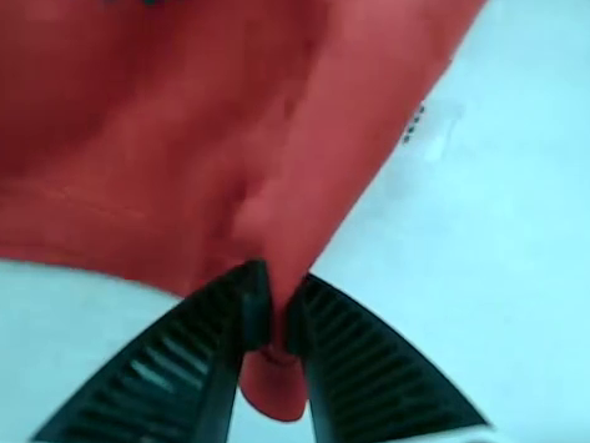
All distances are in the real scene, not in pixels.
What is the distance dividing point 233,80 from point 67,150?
49 millimetres

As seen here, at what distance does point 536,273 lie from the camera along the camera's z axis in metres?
0.163

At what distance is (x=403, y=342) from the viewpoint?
104 mm

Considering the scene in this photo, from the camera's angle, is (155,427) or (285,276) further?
(285,276)

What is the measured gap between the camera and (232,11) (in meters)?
0.132

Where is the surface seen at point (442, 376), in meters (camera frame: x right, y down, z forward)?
(0.024, 0.025, 0.094)

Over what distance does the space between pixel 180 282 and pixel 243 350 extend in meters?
0.048

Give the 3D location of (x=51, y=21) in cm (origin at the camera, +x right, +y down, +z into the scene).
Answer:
(-5.7, -4.7, 13.2)

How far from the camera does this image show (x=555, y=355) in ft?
0.573

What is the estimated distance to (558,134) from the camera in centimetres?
14.5

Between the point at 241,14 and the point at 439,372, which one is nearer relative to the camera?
the point at 439,372

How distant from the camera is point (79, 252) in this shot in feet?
0.531

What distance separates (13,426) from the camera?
202mm

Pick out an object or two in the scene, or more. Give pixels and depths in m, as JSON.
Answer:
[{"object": "red shirt", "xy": [191, 86], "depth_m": 0.140}]

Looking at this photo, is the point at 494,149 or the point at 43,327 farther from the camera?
the point at 43,327

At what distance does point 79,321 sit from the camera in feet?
0.595

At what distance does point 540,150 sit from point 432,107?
0.031 meters

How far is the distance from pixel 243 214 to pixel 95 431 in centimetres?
7.0
